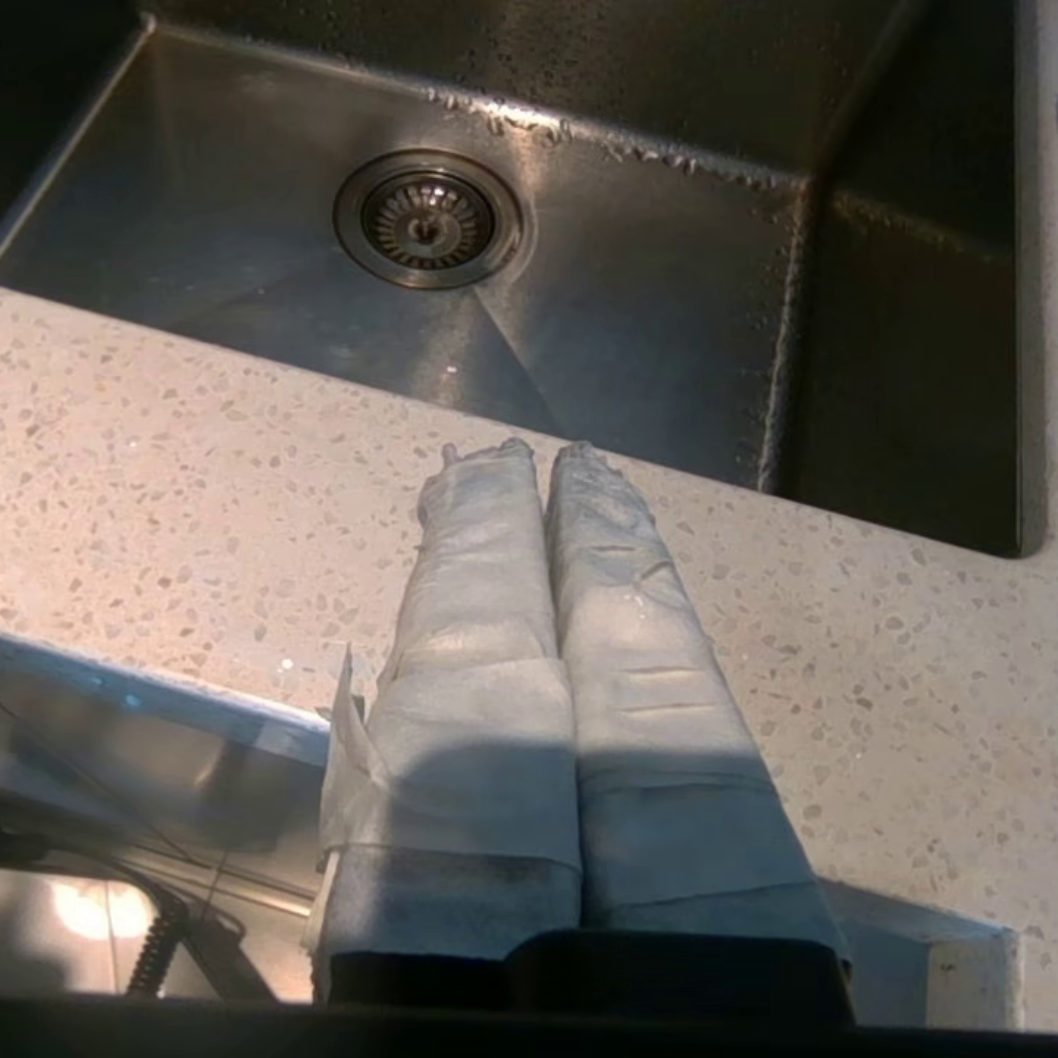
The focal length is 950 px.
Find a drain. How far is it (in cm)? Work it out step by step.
Location: (423, 207)
Endpoints: (335, 219), (519, 219)
Size in pixels = 519 - 335 = 184 px
Physical size: about 11.7 cm
Depth = focal length * physical size / size in pixels = 950 * 11.7 / 184 = 60.4 cm
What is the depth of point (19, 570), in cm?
24.2
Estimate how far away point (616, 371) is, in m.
0.557
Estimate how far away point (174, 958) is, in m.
0.758
